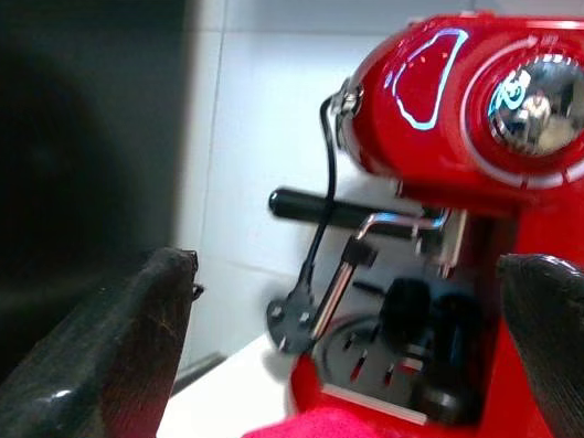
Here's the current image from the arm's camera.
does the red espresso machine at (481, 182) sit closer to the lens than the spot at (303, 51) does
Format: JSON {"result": true}
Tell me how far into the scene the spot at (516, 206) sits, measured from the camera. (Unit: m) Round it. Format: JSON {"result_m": 0.24}
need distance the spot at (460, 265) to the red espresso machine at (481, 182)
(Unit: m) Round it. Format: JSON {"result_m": 0.11}
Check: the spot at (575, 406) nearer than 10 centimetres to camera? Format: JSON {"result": true}
